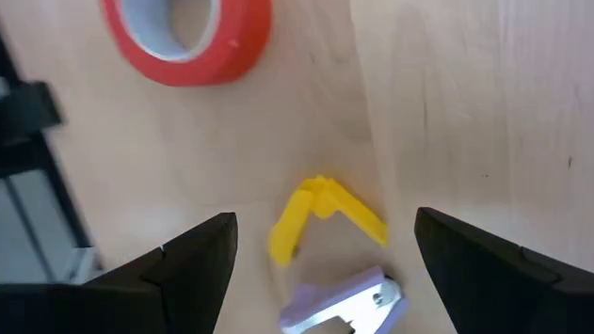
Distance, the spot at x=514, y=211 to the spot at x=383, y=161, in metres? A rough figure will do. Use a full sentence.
The distance of the spot at x=514, y=211 from the spot at x=383, y=161 is about 0.05 m.
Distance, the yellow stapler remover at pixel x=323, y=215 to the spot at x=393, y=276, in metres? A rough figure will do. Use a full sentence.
The distance of the yellow stapler remover at pixel x=323, y=215 from the spot at x=393, y=276 is about 0.04 m.
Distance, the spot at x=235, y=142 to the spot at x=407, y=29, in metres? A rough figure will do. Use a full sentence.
The distance of the spot at x=235, y=142 from the spot at x=407, y=29 is about 0.08 m.
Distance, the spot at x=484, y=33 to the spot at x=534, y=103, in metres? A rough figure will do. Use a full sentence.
The distance of the spot at x=484, y=33 from the spot at x=534, y=103 is about 0.03 m.
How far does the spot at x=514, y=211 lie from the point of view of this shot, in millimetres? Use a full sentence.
The estimated depth of the spot at x=514, y=211 from the camera is 113 mm.
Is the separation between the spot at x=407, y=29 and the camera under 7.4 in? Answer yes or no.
Yes.
